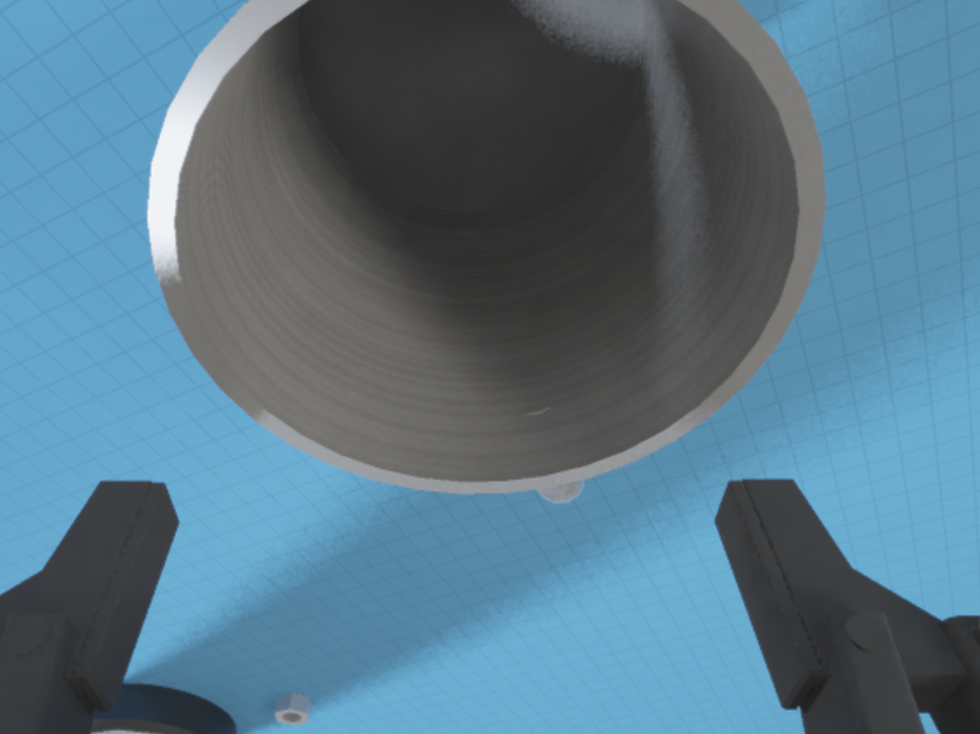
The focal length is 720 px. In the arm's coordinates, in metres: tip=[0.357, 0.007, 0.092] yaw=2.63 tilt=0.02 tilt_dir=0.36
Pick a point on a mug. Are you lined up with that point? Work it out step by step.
Mug: pixel (485, 201)
Spot straight below the gripper: (449, 193)
Offset right in the image: about 0.009 m
Offset up in the image: about -0.002 m
Image right, in the arm's axes = (cos(yaw), sin(yaw)) = (cos(2.63), sin(2.63)) = (-0.872, 0.490)
Image up, in the arm's axes = (-sin(yaw), cos(yaw)) = (-0.490, -0.872)
Move = offset right * image right + offset up * image up = 0.009 * (-0.872, 0.490) + (-0.002) * (-0.490, -0.872) = (-0.007, 0.006) m
Goal = tip + move = (0.357, 0.007) + (-0.007, 0.006) = (0.350, 0.013) m
Distance to move = sqrt((-0.007)^2 + 0.006^2) = 0.009 m
Lined up (within 0.02 m)? 0.009 < 0.02, so yes
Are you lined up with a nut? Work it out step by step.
Nut: pixel (293, 709)
Spot straight below the gripper: (449, 193)
Offset right in the image: about -0.076 m
Offset up in the image: about -0.281 m
Image right, in the arm's axes = (cos(yaw), sin(yaw)) = (cos(2.63), sin(2.63)) = (-0.872, 0.490)
Image up, in the arm's axes = (-sin(yaw), cos(yaw)) = (-0.490, -0.872)
Move = offset right * image right + offset up * image up = -0.076 * (-0.872, 0.490) + (-0.281) * (-0.490, -0.872) = (0.204, 0.208) m
Goal = tip + move = (0.357, 0.007) + (0.204, 0.208) = (0.561, 0.215) m
Distance to move = sqrt(0.204^2 + 0.208^2) = 0.291 m
Lined up (within 0.02 m)? 0.291 >= 0.02, so no
